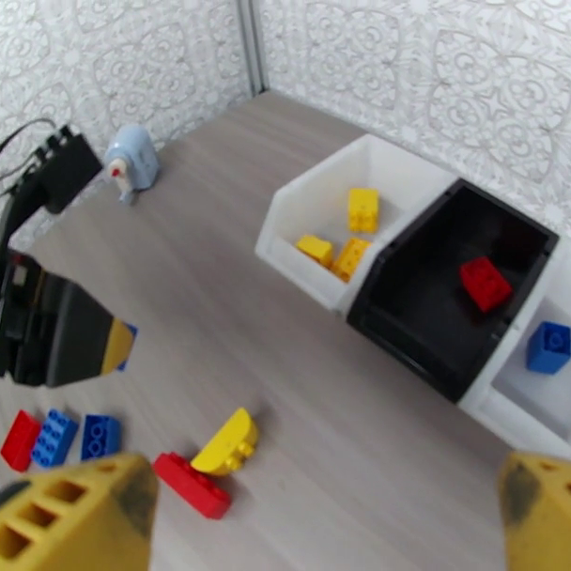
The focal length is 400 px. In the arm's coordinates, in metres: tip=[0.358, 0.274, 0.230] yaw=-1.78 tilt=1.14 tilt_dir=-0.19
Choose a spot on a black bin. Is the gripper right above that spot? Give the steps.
Black bin: pixel (401, 329)
Where the gripper would land: (351, 526)
Offset right in the image ≈ 0.045 m
Offset up in the image ≈ 0.151 m
Image right, in the arm's axes = (cos(yaw), sin(yaw)) = (cos(-1.78), sin(-1.78)) = (-0.208, -0.978)
Image up, in the arm's axes = (-sin(yaw), cos(yaw)) = (0.978, -0.208)
Move = offset right * image right + offset up * image up = 0.045 * (-0.208, -0.978) + 0.151 * (0.978, -0.208) = (0.138, -0.075) m
Target = tip + move = (0.358, 0.274) + (0.138, -0.075) = (0.496, 0.199) m
Distance to move = sqrt(0.138^2 + (-0.075)^2) = 0.157 m
Lined up (within 0.02 m)? 0.157 >= 0.02, so no
